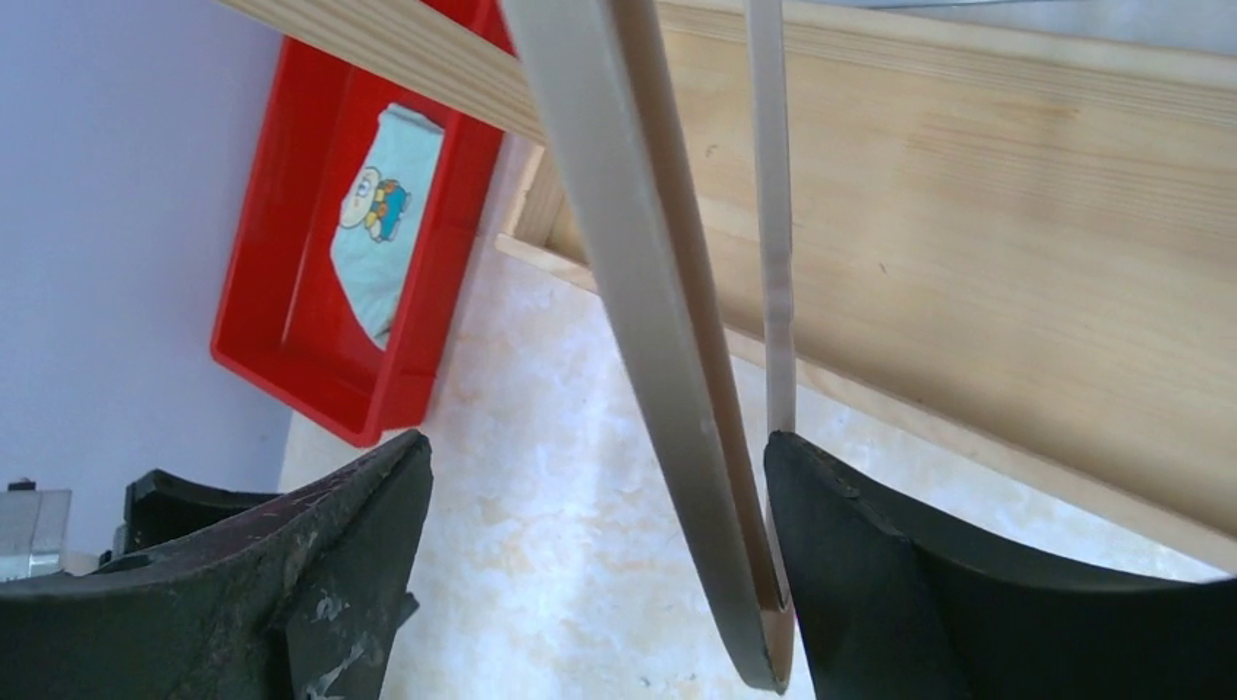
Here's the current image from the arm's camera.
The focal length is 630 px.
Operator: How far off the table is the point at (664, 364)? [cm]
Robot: Around 38 centimetres
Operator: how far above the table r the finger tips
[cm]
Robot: Around 33 centimetres
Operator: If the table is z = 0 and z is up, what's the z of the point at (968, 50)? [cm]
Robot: Around 5 centimetres
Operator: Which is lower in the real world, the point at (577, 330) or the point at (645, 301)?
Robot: The point at (577, 330)
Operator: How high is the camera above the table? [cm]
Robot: Around 46 centimetres
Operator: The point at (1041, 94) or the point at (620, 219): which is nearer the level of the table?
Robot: The point at (1041, 94)
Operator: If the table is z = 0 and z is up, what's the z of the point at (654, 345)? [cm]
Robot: Around 38 centimetres
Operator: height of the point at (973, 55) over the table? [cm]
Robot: Around 4 centimetres
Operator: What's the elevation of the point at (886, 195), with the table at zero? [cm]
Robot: Around 0 centimetres
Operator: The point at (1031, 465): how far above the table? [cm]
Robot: Around 4 centimetres
